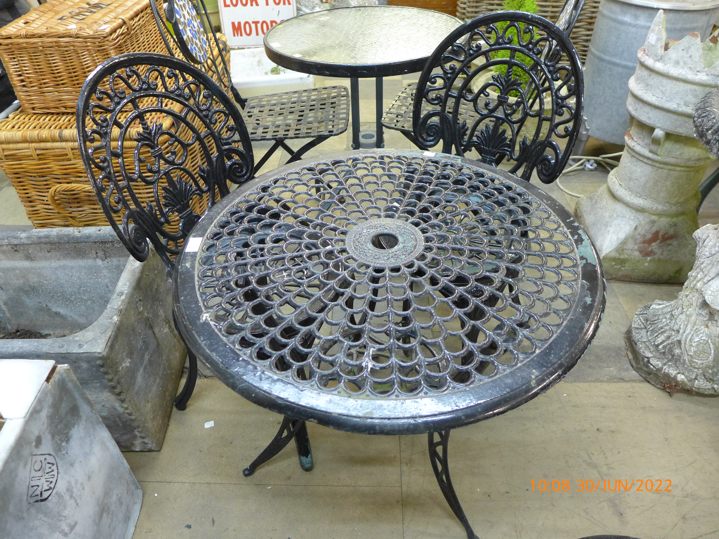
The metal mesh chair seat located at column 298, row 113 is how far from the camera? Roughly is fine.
1.9 m
